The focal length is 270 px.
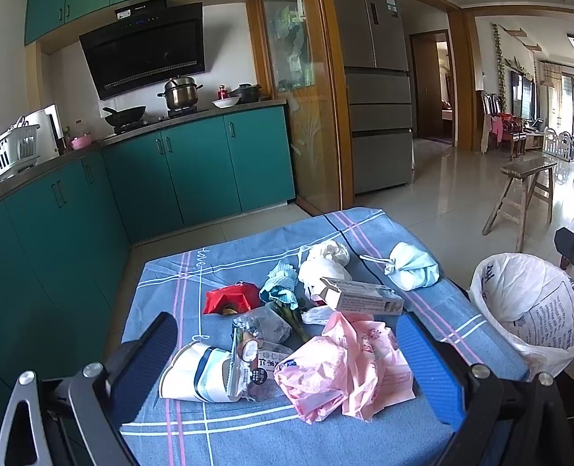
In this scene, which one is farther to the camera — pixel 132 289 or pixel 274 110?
pixel 274 110

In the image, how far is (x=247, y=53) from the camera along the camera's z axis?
6.234 ft

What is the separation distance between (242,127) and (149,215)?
0.863 meters

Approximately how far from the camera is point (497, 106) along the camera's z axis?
308.8 cm

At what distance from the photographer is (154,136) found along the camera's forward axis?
1478mm

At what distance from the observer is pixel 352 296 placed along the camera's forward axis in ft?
0.912

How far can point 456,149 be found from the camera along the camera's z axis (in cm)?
341.2

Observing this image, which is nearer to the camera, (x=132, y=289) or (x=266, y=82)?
(x=132, y=289)

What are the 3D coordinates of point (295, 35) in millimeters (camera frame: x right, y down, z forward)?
(49, -1186, 1296)

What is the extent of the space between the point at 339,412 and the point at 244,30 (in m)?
2.509

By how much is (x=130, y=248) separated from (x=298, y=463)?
1861mm

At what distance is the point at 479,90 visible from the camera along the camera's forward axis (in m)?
2.966

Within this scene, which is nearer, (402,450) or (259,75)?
(402,450)

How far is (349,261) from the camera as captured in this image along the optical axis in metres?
0.465

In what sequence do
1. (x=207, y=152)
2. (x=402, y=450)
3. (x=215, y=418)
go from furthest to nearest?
(x=207, y=152) → (x=215, y=418) → (x=402, y=450)

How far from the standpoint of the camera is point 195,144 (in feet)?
5.260

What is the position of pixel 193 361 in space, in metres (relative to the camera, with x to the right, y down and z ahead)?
(-0.108, 0.148, 0.274)

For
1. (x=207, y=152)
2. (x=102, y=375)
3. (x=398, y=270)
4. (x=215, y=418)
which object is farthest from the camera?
(x=207, y=152)

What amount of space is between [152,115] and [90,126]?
542 mm

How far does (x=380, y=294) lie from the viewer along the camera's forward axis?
12.48 inches

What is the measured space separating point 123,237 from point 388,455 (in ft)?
6.006

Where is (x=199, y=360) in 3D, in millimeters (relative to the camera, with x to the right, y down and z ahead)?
(-101, 147, 275)

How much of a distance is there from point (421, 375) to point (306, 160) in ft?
5.575
